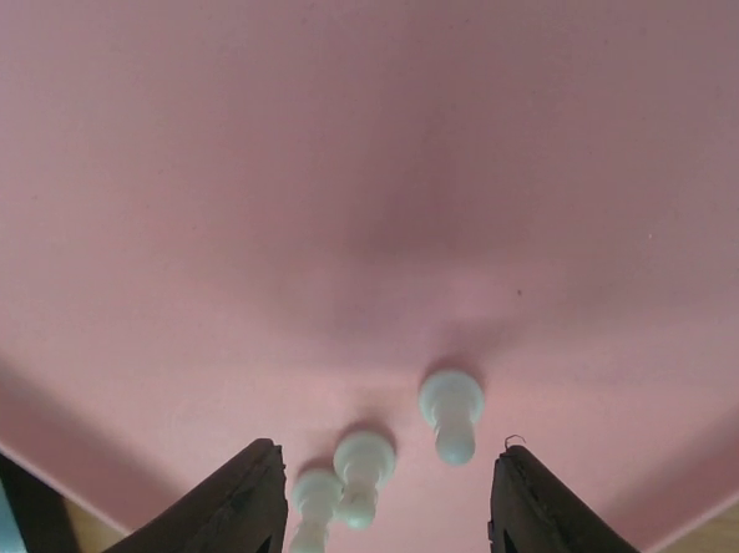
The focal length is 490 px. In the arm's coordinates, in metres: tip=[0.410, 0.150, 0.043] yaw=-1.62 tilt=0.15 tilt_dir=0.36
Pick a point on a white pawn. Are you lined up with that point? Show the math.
White pawn: at (452, 397)
Spot straight below the gripper: (401, 397)
Offset right in the image ≈ 0.013 m
Offset up in the image ≈ 0.003 m
Image right, in the arm's axes = (cos(yaw), sin(yaw)) = (cos(-1.62), sin(-1.62)) = (-0.049, -0.999)
Image up, in the arm's axes = (-sin(yaw), cos(yaw)) = (0.999, -0.049)
Move = offset right * image right + offset up * image up = 0.013 * (-0.049, -0.999) + 0.003 * (0.999, -0.049) = (0.002, -0.013) m
New position = tip + move = (0.410, 0.150) + (0.002, -0.013) = (0.412, 0.137) m
Distance to move = sqrt(0.002^2 + (-0.013)^2) = 0.013 m
Lined up (within 0.02 m)? 0.013 < 0.02, so yes
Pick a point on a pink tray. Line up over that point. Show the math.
Pink tray: at (267, 208)
Spot straight below the gripper: (401, 397)
Offset right in the image ≈ -0.030 m
Offset up in the image ≈ 0.047 m
Image right, in the arm's axes = (cos(yaw), sin(yaw)) = (cos(-1.62), sin(-1.62)) = (-0.049, -0.999)
Image up, in the arm's axes = (-sin(yaw), cos(yaw)) = (0.999, -0.049)
Move = offset right * image right + offset up * image up = -0.030 * (-0.049, -0.999) + 0.047 * (0.999, -0.049) = (0.048, 0.028) m
New position = tip + move = (0.410, 0.150) + (0.048, 0.028) = (0.458, 0.178) m
Distance to move = sqrt(0.048^2 + 0.028^2) = 0.056 m
Lined up before the move (within 0.02 m)? 0.056 >= 0.02, so no
